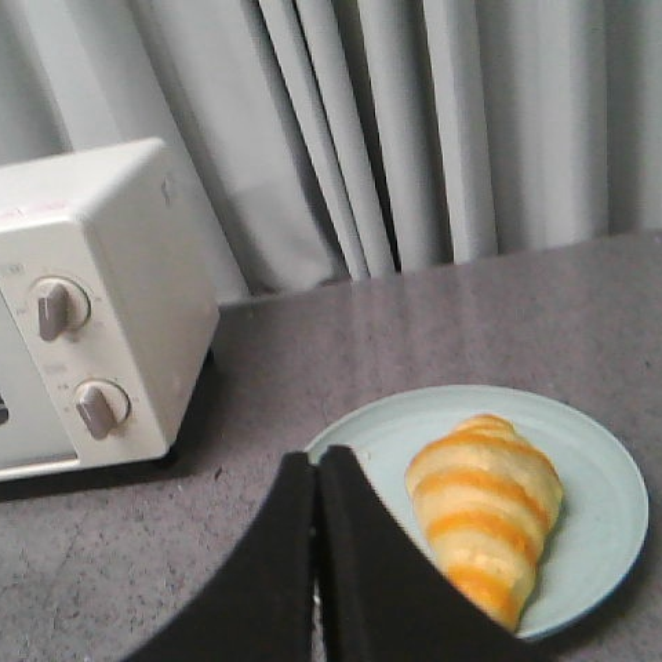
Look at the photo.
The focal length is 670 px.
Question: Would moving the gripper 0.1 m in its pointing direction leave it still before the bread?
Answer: Yes.

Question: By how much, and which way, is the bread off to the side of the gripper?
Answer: Right 0.087 m.

